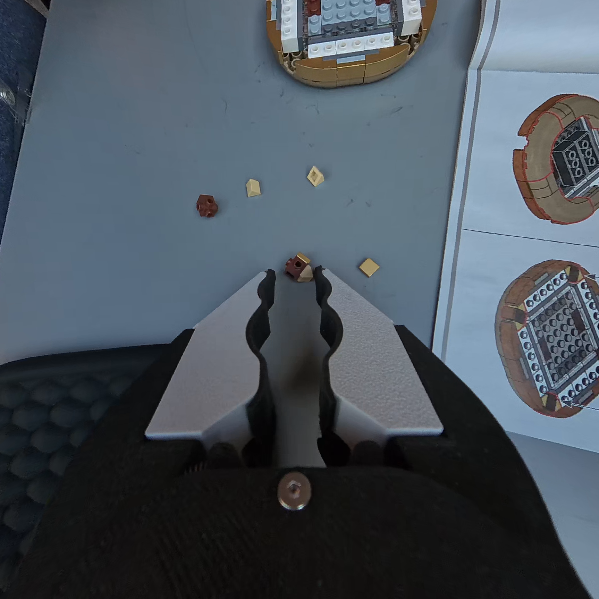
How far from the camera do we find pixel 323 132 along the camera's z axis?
0.171 meters

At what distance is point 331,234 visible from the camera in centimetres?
16.0

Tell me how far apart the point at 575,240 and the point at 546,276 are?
0.94 inches

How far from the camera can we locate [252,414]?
0.071 m

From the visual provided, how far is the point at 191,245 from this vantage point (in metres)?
0.170

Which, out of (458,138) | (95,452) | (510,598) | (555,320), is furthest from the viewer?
(458,138)

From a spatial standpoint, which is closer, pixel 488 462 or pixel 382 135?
pixel 488 462

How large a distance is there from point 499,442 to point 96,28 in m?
0.346

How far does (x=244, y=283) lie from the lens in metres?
0.161

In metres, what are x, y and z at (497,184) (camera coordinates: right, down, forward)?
(0.107, -0.063, 0.151)

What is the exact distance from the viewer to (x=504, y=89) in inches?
6.26

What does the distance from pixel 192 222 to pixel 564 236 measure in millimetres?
204

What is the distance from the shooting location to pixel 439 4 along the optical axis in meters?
0.176

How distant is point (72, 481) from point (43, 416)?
12.4 cm

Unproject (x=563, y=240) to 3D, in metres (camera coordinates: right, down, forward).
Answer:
(0.134, -0.030, 0.142)

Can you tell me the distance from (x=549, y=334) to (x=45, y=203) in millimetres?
310

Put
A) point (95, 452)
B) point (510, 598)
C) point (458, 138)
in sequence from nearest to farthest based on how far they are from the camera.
point (510, 598)
point (95, 452)
point (458, 138)

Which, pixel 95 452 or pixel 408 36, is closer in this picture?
pixel 95 452

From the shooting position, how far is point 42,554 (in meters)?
0.046

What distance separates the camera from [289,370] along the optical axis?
14.9 cm

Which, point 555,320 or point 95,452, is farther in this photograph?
point 555,320

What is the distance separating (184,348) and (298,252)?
0.085 m

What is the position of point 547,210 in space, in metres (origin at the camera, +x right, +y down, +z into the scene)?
(0.129, -0.047, 0.146)
